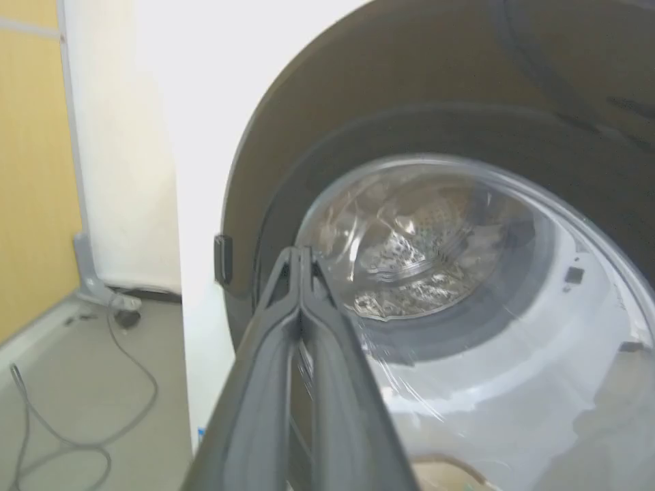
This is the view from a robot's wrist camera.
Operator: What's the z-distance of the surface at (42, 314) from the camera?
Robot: roughly 86.2 centimeters
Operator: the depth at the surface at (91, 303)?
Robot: roughly 103.1 centimeters
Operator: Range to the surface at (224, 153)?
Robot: roughly 36.8 centimeters
